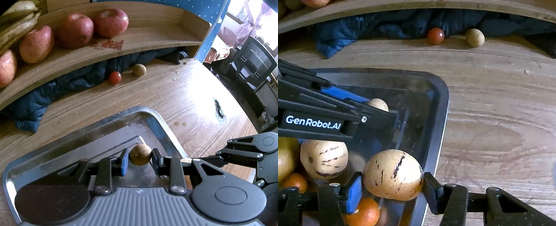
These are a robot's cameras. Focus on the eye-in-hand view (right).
1. What's the distance to the small red fruit at pixel (435, 36) from the camera position in inches? Just the number.
10.5
2. Could you estimate how much farther the dark cloth at pixel (364, 28) is from the camera than the spot at (477, 156) in inches? Just the number.
4.0
3. depth from camera for the orange citrus at pixel (363, 212)
(Unit: inches) Just the number.
5.8
